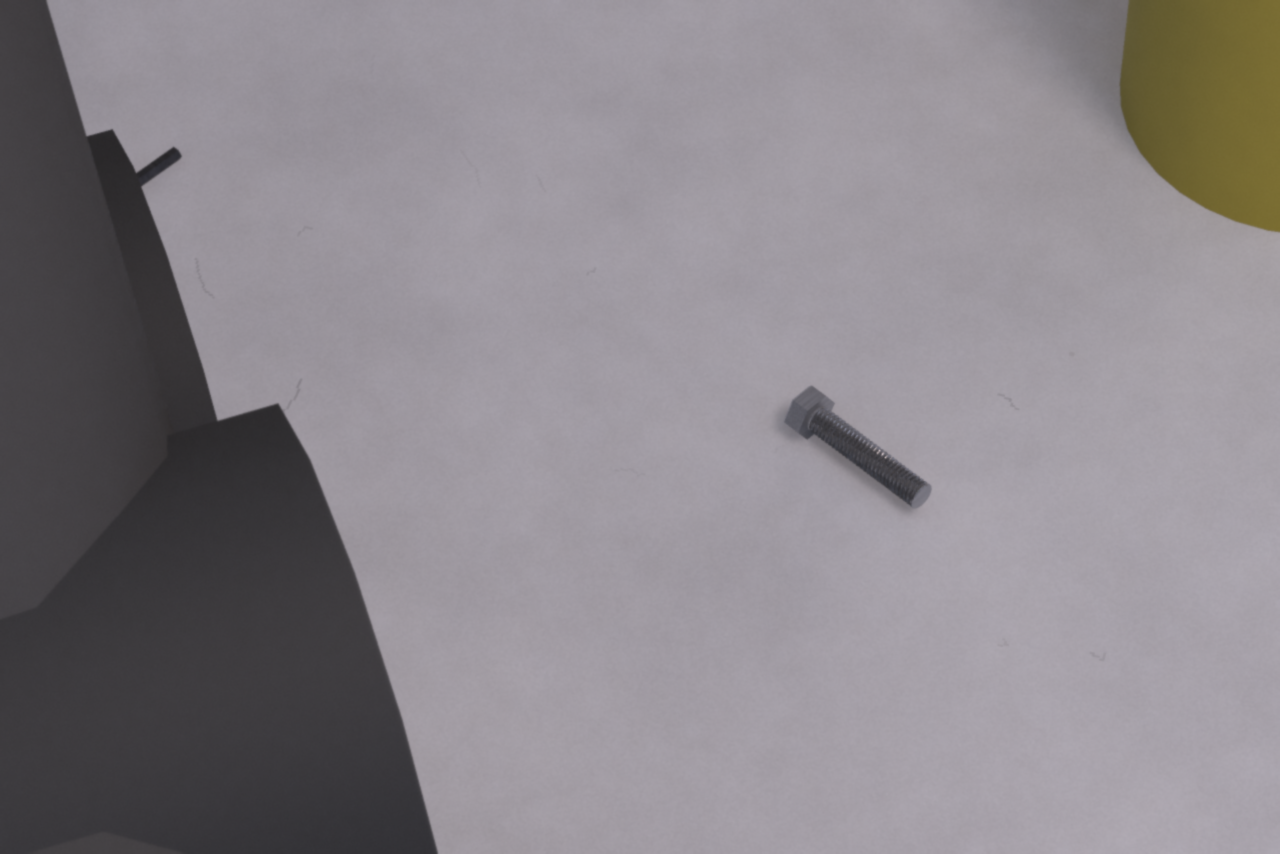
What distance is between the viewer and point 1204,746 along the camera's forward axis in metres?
0.72

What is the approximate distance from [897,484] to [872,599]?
2.5 centimetres

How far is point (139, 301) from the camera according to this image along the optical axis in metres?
0.54

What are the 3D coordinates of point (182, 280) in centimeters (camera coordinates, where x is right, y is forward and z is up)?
(-9.6, 79.7, 3.1)

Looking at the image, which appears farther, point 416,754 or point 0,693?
point 416,754

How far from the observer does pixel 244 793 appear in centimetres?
43.2

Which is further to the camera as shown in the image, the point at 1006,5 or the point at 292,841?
the point at 1006,5

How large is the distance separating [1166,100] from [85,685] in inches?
16.20

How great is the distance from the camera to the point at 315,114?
32.52 inches

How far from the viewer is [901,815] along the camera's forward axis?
71.0 centimetres

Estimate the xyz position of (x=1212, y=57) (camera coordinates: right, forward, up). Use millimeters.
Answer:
(117, 770, 75)

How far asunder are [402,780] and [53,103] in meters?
0.09

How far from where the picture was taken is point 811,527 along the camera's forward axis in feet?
2.47

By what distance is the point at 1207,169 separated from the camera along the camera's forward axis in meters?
0.79

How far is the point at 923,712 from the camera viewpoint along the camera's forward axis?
0.72 metres

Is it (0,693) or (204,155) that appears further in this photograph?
(204,155)

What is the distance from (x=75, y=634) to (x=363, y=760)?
0.118ft
